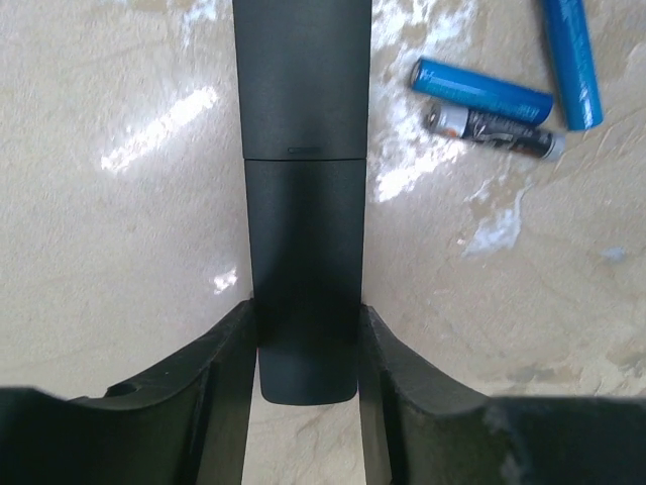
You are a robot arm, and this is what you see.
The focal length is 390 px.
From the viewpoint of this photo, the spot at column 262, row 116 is 4.5 in away.
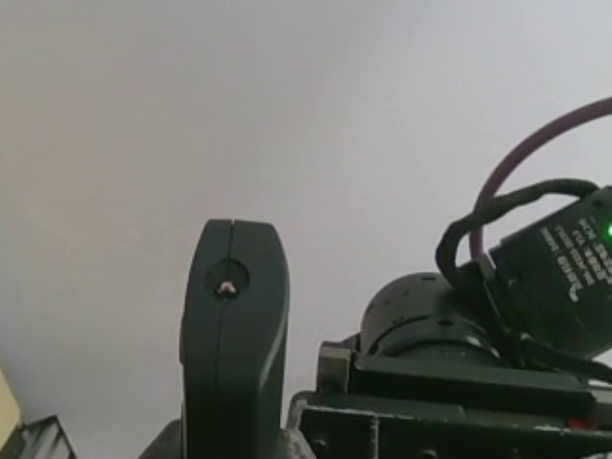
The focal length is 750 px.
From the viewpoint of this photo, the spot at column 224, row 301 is 3.7 in away.
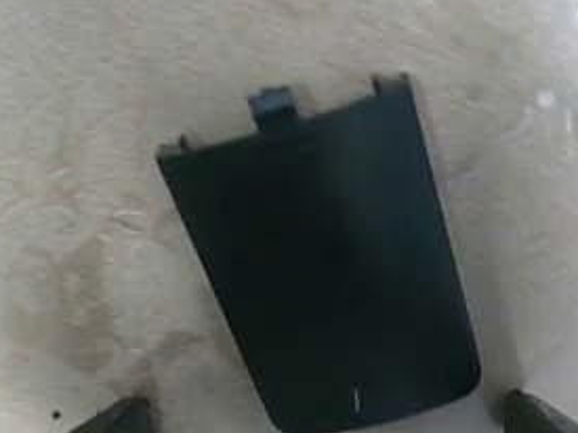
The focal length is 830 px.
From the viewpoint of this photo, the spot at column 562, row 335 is 5.4 in away.
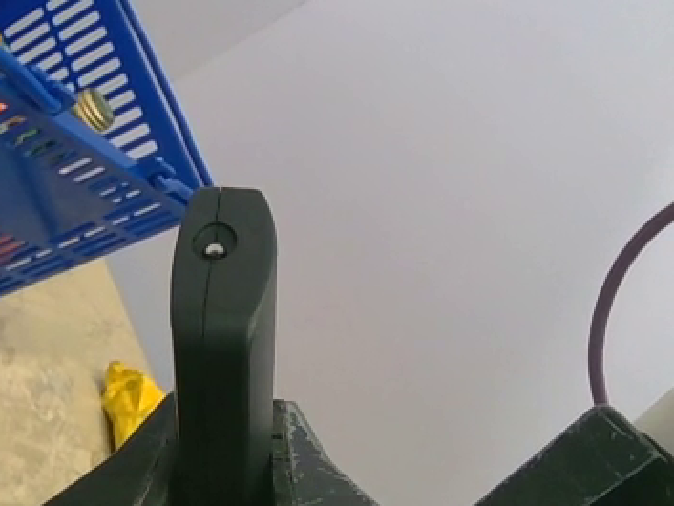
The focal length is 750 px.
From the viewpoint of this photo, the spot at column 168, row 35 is 34.1 in away.
